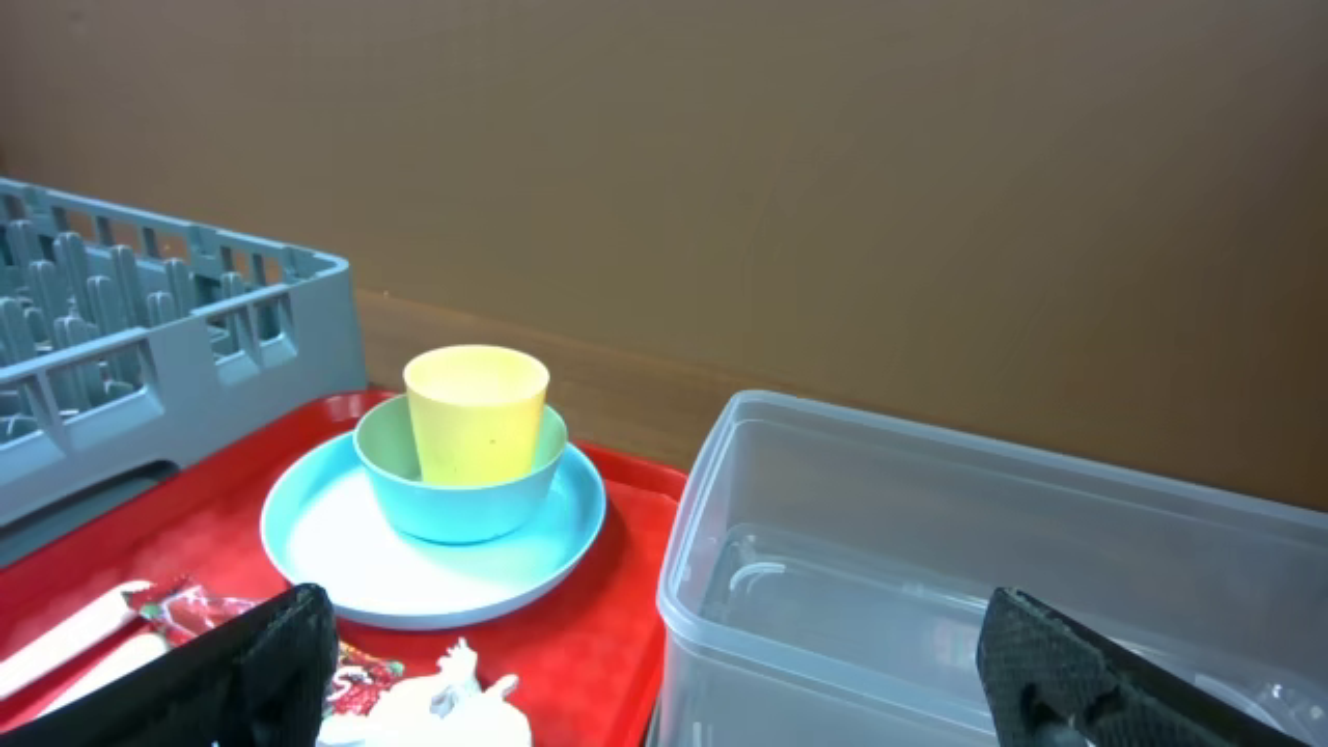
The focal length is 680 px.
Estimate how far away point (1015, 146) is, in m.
0.489
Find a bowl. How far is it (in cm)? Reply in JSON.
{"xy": [453, 515], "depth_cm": 34.8}
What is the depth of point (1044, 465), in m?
0.339
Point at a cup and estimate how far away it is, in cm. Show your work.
Position in the image: (478, 384)
Opposite edges: (477, 345), (477, 484)
Apparent span = 484 − 345 = 139 px
True span ≈ 8.0 cm
Depth = focal length × true span ÷ apparent span = 680 × 8.0 ÷ 139 = 39.1 cm
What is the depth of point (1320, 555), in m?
0.314
